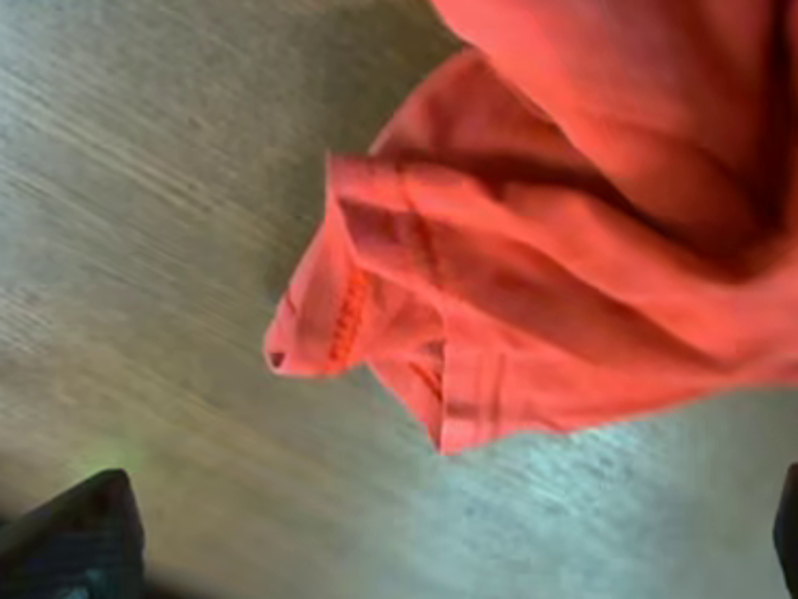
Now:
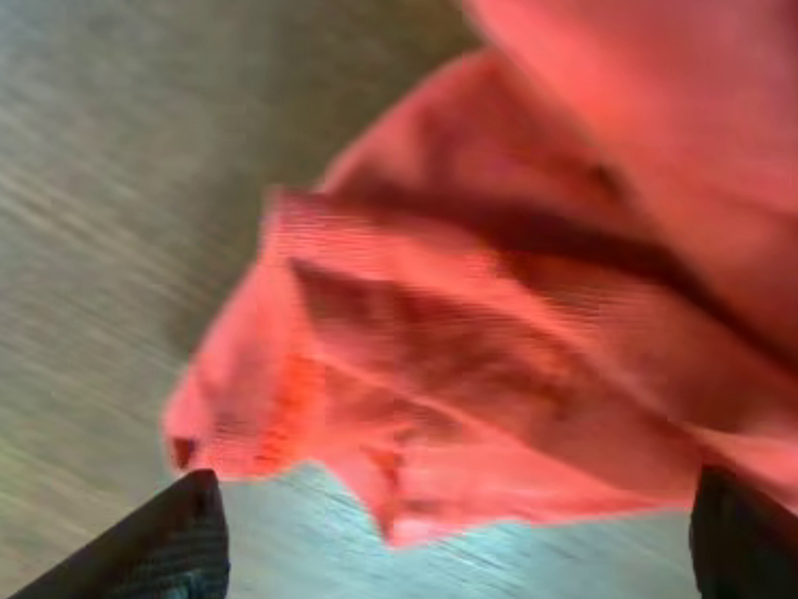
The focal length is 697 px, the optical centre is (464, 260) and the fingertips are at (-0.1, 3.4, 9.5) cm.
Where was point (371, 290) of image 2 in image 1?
[395, 216]
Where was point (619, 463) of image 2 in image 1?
[585, 339]
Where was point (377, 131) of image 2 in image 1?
[401, 113]
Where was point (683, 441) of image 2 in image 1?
[630, 320]
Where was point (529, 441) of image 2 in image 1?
[516, 324]
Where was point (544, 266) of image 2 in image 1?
[510, 189]
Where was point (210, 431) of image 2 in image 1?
[294, 338]
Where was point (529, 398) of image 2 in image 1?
[515, 293]
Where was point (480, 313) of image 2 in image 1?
[472, 228]
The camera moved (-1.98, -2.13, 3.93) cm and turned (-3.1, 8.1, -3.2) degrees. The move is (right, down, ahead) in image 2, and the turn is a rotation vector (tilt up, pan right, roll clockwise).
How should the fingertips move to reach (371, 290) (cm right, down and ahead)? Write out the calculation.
In image 1: (395, 216)
Lens distortion: small
Without the rotation = (395, 216) rotated by (3.1, -8.1, 3.2) degrees = (297, 170)
Shift in y = 170 - 290 = -120 px
Pixels from centre = 170 - 260 = -90 px
Depth = (focal length * move down - pixels from centre * move ahead) / shift = (697 * (-2.13) - (-90) * 3.93) / (-120) = (-1484.61 - (-353.7)) / (-120) = -1130.91 / (-120) = 9.4 cm
Right of the camera = (x - centre x) * depth / focal length = (371 - 464) * 9.4 / 697 = -1.3 cm
Down from the camera = (y - centre y) * depth / focal length = (290 - 260) * 9.4 / 697 = 0.4 cm
From the fingertips = (right, down, depth) - fingertips = (-1.3, 0.4, 9.4) - (-0.1, 3.4, 9.5) = (-1.2, -3.0, -0.1) cm
Would closing now pinch that exact spot? no
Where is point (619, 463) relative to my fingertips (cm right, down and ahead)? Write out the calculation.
In image 1: (585, 339)
Lens distortion: small
Without the rotation = (585, 339) rotated by (3.1, -8.1, 3.2) degrees = (482, 304)
Shift in y = 304 - 463 = -159 px
Pixels from centre = 304 - 260 = 44 px
Depth = (focal length * move down - pixels from centre * move ahead) / shift = (697 * (-2.13) - 44 * 3.93) / (-159) = (-1484.61 - 172.92) / (-159) = -1657.53 / (-159) = 10.4 cm
Right of the camera = (x - centre x) * depth / focal length = (619 - 464) * 10.4 / 697 = 2.3 cm
Down from the camera = (y - centre y) * depth / focal length = (463 - 260) * 10.4 / 697 = 3.0 cm
From the fingertips = (right, down, depth) - fingertips = (2.3, 3.0, 10.4) - (-0.1, 3.4, 9.5) = (2.4, -0.4, 0.9) cm
Would closing now pinch that exact spot? maybe
